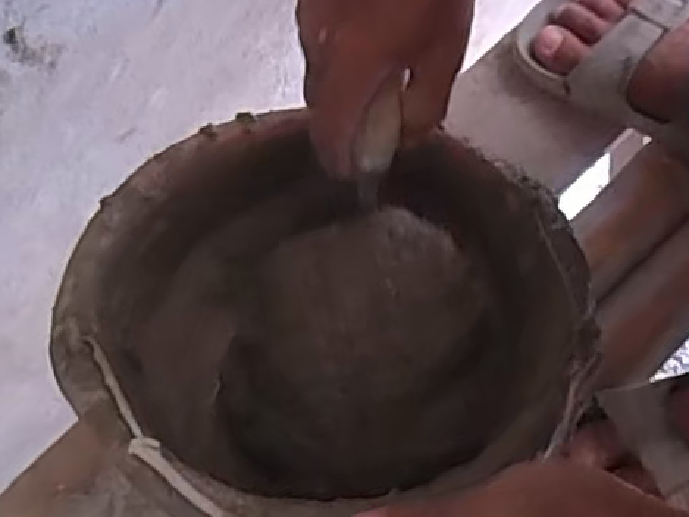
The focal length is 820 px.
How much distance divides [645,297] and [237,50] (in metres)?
0.564

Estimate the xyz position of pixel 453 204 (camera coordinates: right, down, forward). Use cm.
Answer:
(6.1, -3.0, 46.3)

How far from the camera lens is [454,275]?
416mm

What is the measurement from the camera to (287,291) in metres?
0.417

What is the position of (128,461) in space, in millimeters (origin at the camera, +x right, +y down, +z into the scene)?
(-89, 83, 338)

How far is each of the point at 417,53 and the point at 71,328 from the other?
0.666 feet

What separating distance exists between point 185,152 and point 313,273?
0.356 feet

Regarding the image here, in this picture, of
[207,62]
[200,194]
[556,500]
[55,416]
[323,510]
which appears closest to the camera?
[556,500]

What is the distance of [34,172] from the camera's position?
34.30 inches

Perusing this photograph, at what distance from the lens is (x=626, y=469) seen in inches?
20.34

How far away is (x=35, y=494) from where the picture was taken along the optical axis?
1.815ft

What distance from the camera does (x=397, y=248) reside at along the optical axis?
41.5 centimetres

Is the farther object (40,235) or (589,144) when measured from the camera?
(40,235)

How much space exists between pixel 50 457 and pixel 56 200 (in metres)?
0.461

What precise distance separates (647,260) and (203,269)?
319mm

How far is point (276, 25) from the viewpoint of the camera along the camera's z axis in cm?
97.1

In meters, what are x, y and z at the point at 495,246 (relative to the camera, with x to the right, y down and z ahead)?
(0.080, -0.007, 0.440)

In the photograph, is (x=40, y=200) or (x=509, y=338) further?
(x=40, y=200)

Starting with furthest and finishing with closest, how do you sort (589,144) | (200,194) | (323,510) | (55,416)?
1. (55,416)
2. (589,144)
3. (200,194)
4. (323,510)

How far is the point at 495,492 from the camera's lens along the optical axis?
0.299m

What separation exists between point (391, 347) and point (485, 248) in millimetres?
90

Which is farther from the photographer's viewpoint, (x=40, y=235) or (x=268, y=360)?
(x=40, y=235)

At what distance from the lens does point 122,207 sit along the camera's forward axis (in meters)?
0.430
